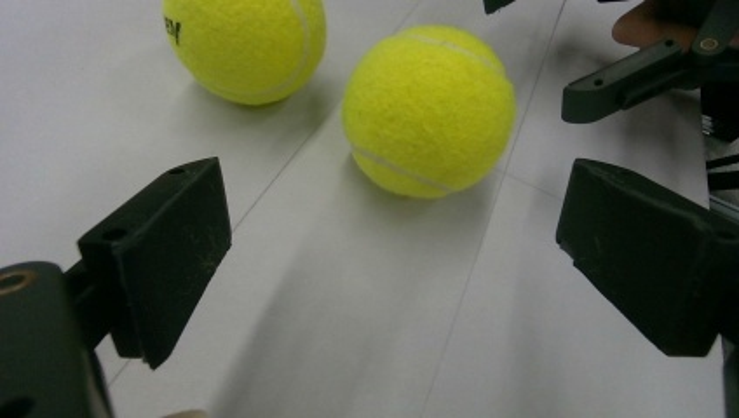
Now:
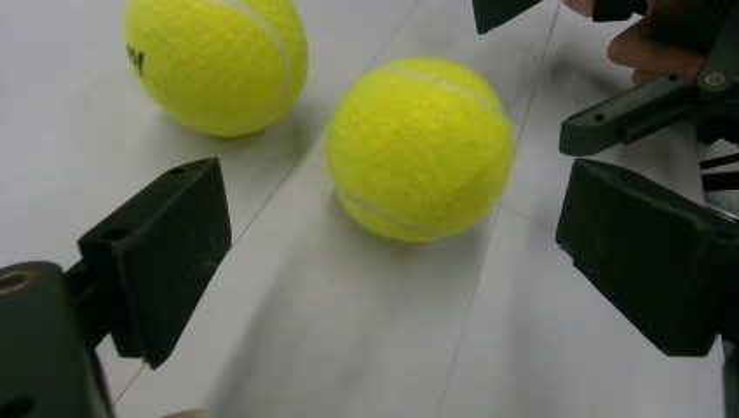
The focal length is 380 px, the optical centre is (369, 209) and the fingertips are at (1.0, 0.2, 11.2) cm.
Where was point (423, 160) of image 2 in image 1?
[430, 113]
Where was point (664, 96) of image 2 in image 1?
[661, 61]
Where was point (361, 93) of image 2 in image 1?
[375, 56]
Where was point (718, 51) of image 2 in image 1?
[712, 17]
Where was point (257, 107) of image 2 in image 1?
[280, 73]
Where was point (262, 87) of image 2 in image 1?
[285, 55]
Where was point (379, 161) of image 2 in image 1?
[390, 115]
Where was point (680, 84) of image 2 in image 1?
[676, 49]
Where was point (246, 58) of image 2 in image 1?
[271, 26]
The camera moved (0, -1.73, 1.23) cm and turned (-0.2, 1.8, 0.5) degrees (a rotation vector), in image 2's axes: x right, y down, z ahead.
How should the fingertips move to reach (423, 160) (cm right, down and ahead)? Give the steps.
In image 1: (430, 113)
Lens distortion: small
Without the rotation = (430, 113) rotated by (0.2, -1.8, -0.5) degrees = (417, 112)
Disparity in y = 112 - 160 = -48 px
Pixels from centre = 112 - 209 = -97 px
Depth = (focal length · move down - pixels from centre · move ahead) / disparity = (380 · (-1.73) - (-97) · 1.23) / (-48) = (-657.4 - (-119.31)) / (-48) = -538.09 / (-48) = 11.2 cm
Right of the camera = (x - centre x) · depth / focal length = (423 - 369) · 11.2 / 380 = 1.6 cm
Down from the camera = (y - centre y) · depth / focal length = (160 - 209) · 11.2 / 380 = -1.4 cm
From the fingertips = (right, down, depth) - fingertips = (1.6, -1.4, 11.2) - (1.0, 0.2, 11.2) = (0.6, -1.6, 0.0) cm
Between the fingers? maybe
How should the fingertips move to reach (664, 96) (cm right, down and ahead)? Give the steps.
In image 1: (661, 61)
Lens distortion: small
Without the rotation = (661, 61) rotated by (0.2, -1.8, -0.5) degrees = (642, 60)
Disparity in y = 60 - 96 = -36 px
Pixels from centre = 60 - 209 = -149 px
Depth = (focal length · move down - pixels from centre · move ahead) / disparity = (380 · (-1.73) - (-149) · 1.23) / (-36) = (-657.4 - (-183.27)) / (-36) = -474.13 / (-36) = 13.2 cm
Right of the camera ≈ 10.4 cm
Down from the camera ≈ -4.0 cm
From the fingertips = (right, down, depth) - fingertips = (10.4, -4.0, 13.2) - (1.0, 0.2, 11.2) = (9.4, -4.2, 2.0) cm
Between the fingers? no
